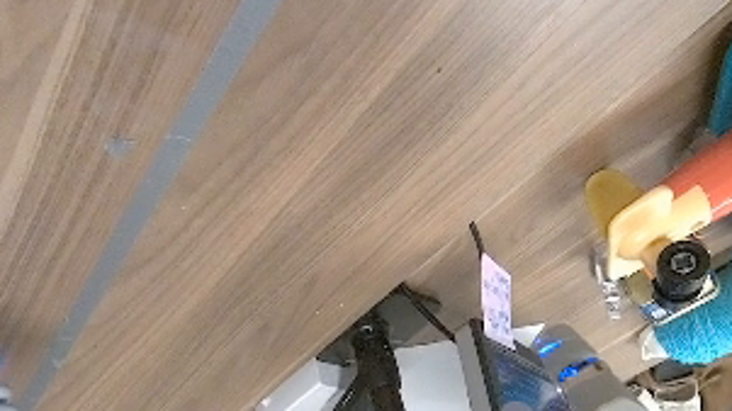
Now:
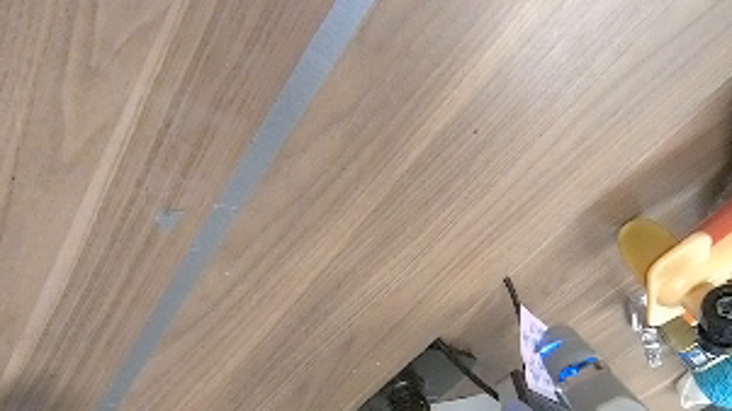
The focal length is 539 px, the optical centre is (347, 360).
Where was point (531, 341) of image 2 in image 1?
[493, 290]
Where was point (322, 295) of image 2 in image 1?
[282, 234]
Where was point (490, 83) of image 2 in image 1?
[454, 19]
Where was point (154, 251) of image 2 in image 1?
[105, 181]
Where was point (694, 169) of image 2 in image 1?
[664, 120]
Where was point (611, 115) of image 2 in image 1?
[579, 60]
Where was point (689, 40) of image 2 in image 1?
out of view
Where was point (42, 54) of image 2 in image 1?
out of view
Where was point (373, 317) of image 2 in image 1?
[335, 259]
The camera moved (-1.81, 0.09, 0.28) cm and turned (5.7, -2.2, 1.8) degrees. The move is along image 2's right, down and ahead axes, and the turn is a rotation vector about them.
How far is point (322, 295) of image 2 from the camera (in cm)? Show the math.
In image 1: (282, 234)
Lens distortion: small, but non-square pixels can throw off triangulation
Depth by eye ≈ 46.7 cm
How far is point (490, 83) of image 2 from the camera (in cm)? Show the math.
In image 1: (454, 19)
Lens distortion: small, but non-square pixels can throw off triangulation
Depth by eye ≈ 35.0 cm
